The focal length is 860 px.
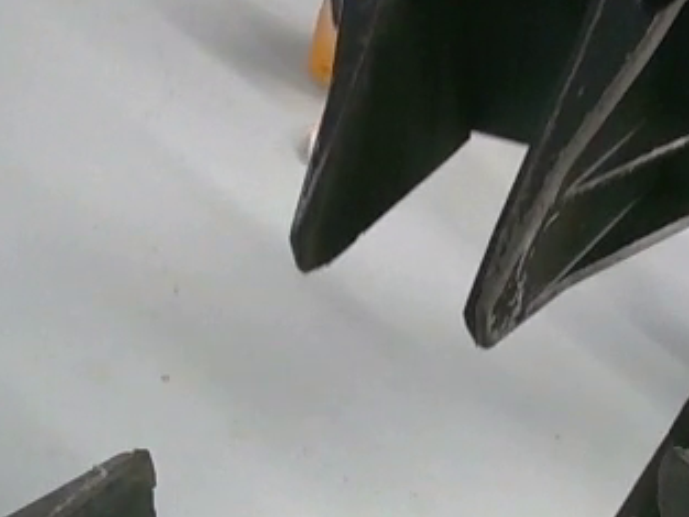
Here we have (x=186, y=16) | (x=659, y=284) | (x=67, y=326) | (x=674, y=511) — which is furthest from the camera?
(x=186, y=16)

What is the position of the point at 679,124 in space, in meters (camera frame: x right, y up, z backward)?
(0.081, 0.032, -0.206)

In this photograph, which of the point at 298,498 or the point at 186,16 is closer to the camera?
the point at 298,498

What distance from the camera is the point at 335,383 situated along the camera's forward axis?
501mm

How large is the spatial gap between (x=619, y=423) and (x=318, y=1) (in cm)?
39.1

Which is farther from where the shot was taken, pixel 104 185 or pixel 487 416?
pixel 104 185

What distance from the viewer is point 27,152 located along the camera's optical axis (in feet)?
1.804

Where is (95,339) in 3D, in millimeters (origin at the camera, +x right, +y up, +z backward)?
(-137, -46, -487)

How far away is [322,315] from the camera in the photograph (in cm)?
52.7

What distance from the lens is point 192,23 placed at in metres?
0.645

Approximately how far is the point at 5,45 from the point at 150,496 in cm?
51.7

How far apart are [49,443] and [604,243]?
0.335m

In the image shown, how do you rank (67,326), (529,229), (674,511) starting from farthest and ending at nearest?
(67,326) → (529,229) → (674,511)

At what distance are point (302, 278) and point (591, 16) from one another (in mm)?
370

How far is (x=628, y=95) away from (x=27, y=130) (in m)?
0.448

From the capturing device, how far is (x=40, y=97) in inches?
22.71

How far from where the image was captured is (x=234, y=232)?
1.800 feet

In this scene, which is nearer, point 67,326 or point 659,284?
point 67,326

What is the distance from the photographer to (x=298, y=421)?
483mm

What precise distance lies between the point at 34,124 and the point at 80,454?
0.223m

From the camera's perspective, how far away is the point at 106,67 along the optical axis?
0.604 m

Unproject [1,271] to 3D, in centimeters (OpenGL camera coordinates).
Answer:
(-19.1, -0.9, -49.8)

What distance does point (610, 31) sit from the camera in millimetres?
179
